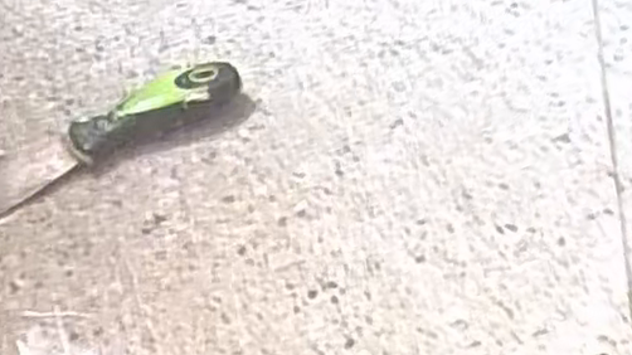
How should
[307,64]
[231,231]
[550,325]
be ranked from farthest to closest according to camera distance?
[307,64] → [231,231] → [550,325]

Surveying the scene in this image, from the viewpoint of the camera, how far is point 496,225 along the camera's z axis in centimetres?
49.3

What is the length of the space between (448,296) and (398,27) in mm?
213

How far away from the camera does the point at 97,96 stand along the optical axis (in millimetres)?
566

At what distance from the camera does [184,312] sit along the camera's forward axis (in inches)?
18.25

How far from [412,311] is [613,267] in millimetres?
112

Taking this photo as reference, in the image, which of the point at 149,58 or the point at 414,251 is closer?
the point at 414,251

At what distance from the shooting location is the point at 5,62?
1.940ft

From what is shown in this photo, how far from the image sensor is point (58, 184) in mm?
517

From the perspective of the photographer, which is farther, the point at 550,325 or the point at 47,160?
the point at 47,160

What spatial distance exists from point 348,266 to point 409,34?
191 millimetres

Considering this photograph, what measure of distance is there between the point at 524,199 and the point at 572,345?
3.66 inches

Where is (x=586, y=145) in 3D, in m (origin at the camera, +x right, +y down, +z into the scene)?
(0.162, -0.019, 0.532)

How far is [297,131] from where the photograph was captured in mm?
543

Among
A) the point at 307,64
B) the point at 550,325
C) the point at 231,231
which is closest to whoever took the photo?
the point at 550,325

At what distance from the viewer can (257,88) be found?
0.566 meters

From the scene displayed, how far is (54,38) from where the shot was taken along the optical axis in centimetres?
60.5

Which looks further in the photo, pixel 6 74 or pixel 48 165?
pixel 6 74

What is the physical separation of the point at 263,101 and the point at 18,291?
18.9 cm

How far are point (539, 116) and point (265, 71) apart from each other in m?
0.177

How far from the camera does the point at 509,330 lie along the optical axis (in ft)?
1.488

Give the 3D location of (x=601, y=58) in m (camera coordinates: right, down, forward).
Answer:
(0.185, -0.077, 0.577)

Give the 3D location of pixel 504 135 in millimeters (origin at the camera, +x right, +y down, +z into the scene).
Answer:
(114, -26, 537)
